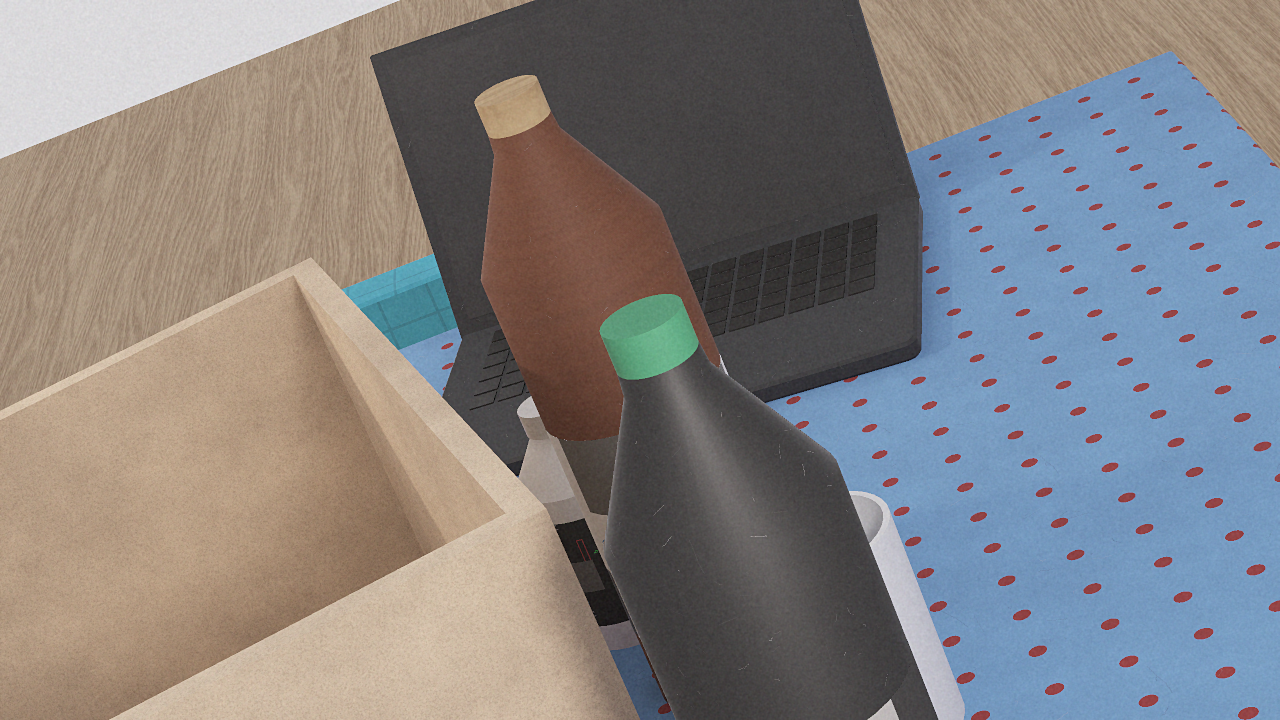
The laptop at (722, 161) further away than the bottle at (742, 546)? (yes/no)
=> yes
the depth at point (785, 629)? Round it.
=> 0.9 m.
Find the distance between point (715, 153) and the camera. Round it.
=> The camera is 1.8 m from point (715, 153).
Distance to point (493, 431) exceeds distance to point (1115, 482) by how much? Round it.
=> 0.3 m behind.
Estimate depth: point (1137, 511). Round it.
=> Its depth is about 1.3 m.
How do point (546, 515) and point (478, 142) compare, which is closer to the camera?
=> It looks like point (546, 515) is nearer.
